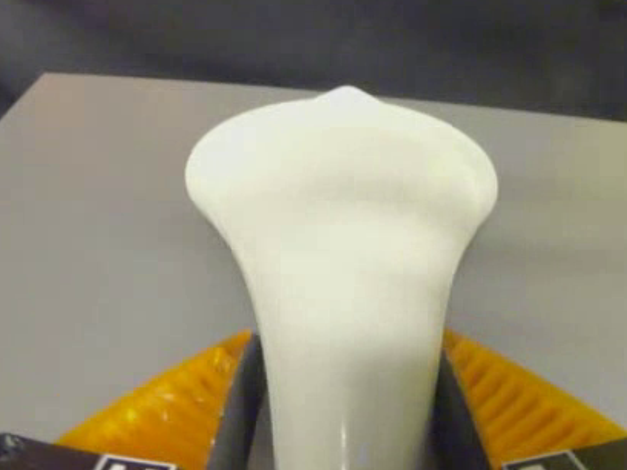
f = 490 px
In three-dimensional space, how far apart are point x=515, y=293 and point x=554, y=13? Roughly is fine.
30cm
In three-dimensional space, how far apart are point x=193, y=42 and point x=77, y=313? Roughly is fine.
34cm
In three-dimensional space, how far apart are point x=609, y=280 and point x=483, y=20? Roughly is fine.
29cm
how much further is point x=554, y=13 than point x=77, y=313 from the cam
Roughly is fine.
16cm
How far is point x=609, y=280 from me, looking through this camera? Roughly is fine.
14cm
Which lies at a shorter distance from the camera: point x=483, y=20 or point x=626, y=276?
point x=626, y=276
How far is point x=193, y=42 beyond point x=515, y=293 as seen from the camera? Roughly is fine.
26cm
